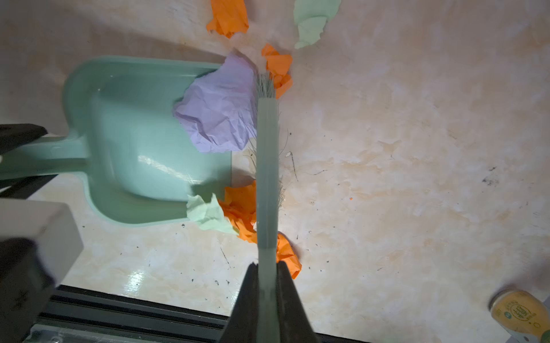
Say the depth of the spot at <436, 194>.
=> about 24.8 centimetres
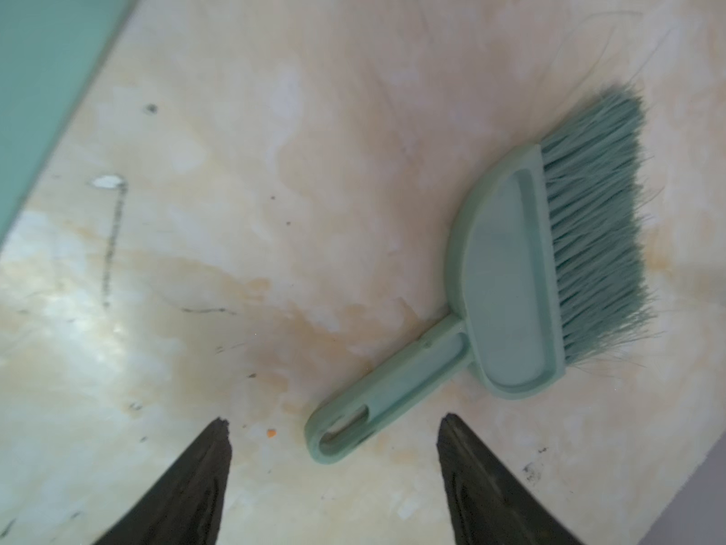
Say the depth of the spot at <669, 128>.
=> about 18.1 centimetres
